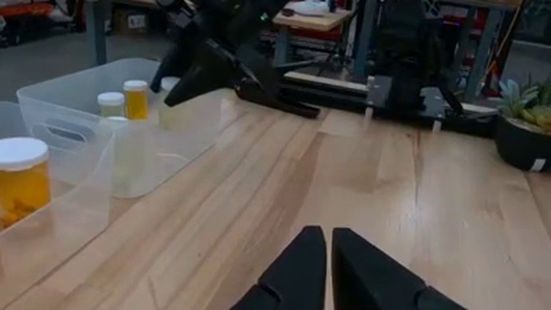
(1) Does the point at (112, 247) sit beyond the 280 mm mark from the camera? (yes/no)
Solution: Yes.
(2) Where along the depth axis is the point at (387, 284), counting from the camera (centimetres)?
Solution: 7.3 cm.
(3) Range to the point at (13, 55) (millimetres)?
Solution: 3658 mm.
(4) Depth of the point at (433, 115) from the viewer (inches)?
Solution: 27.6 in.
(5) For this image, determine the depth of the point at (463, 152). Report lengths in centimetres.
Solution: 63.2 cm.
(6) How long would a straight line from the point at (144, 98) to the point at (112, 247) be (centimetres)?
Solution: 22.2 cm.
